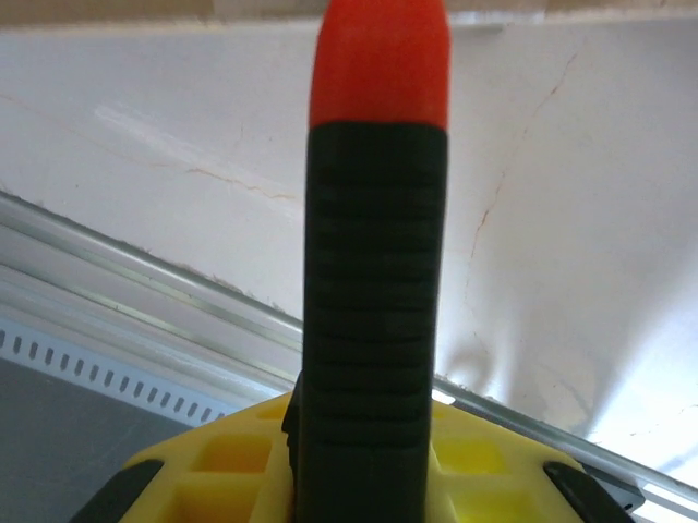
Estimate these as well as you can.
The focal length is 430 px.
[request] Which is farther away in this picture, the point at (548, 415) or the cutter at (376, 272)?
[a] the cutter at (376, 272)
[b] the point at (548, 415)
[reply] [b] the point at (548, 415)
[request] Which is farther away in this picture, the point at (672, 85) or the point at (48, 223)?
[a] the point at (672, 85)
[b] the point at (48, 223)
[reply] [b] the point at (48, 223)
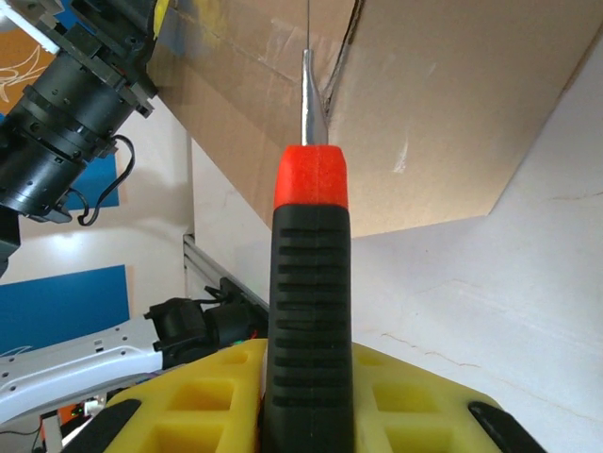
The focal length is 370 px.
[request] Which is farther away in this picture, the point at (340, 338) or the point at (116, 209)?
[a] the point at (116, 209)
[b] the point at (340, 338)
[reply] [a] the point at (116, 209)
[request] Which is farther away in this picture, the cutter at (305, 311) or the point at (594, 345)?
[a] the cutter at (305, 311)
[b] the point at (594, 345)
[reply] [b] the point at (594, 345)
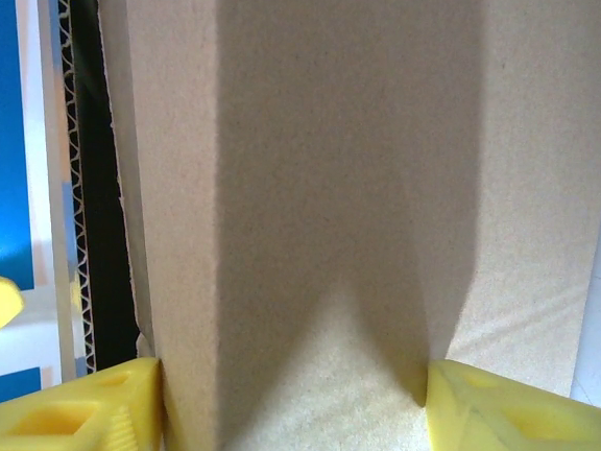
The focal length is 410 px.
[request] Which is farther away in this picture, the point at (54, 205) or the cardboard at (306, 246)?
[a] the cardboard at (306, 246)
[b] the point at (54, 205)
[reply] [b] the point at (54, 205)
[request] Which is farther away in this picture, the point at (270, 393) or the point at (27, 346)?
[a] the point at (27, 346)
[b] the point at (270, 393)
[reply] [a] the point at (27, 346)
